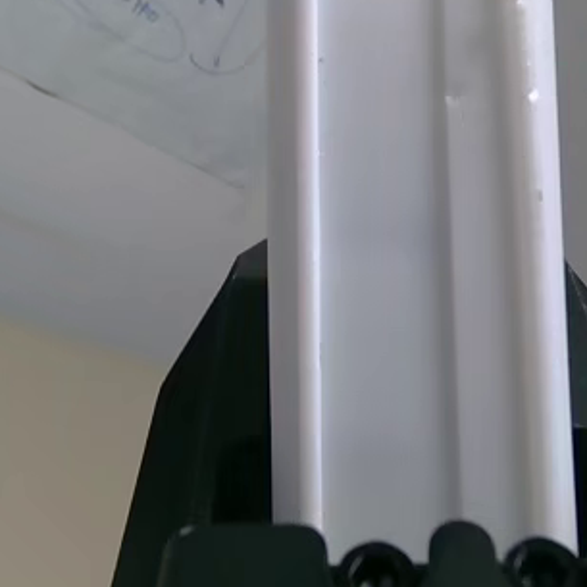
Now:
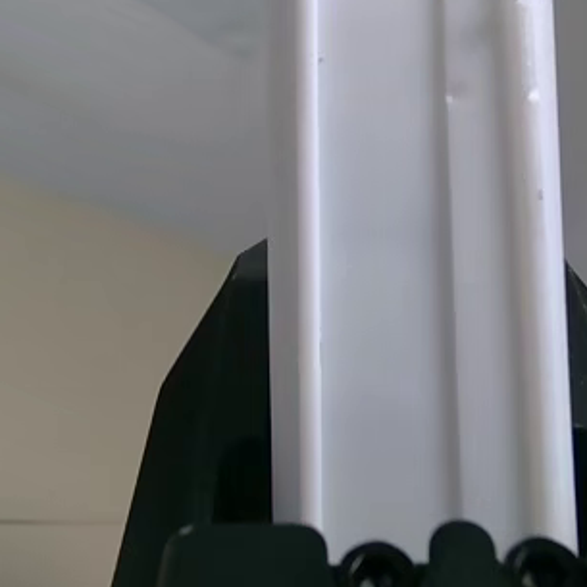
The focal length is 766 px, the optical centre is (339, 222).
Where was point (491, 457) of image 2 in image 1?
moved
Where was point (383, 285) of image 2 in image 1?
moved
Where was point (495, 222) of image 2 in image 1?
moved
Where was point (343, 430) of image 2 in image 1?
moved
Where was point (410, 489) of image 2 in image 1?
moved
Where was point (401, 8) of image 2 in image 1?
moved
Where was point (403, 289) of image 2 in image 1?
moved
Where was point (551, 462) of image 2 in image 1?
on the gripper
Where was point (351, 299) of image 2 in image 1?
moved
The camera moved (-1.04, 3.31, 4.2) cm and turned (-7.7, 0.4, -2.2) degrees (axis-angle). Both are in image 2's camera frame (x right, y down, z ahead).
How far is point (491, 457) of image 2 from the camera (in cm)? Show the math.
Same point in image 1: it moved, so can't triangulate
Estimated depth ≈ 7.2 cm
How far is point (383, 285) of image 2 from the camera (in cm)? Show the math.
Same point in image 1: it moved, so can't triangulate
Estimated depth ≈ 7.5 cm
